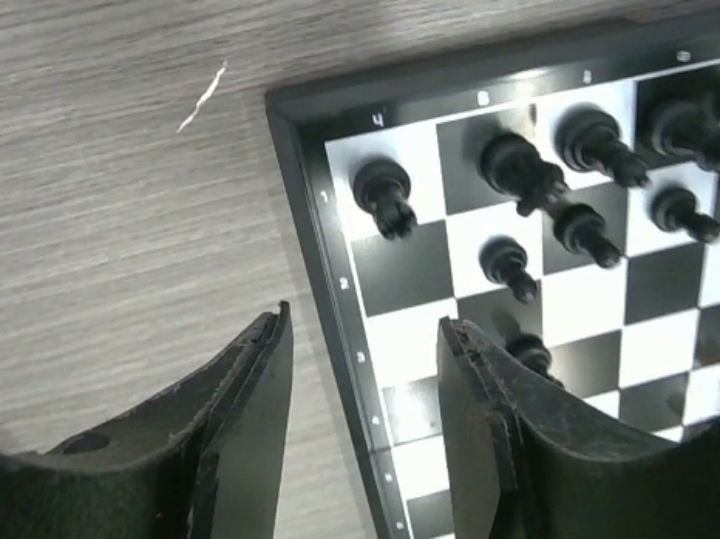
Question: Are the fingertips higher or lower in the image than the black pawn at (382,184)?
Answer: The fingertips are lower in the image.

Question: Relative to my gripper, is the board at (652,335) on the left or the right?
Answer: Right, judging by the image.

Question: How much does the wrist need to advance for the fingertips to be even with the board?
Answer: 4.3 cm.

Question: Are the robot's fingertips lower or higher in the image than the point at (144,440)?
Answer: The robot's fingertips are higher in the image.

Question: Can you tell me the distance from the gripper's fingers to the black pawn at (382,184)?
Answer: About 4.5 cm.

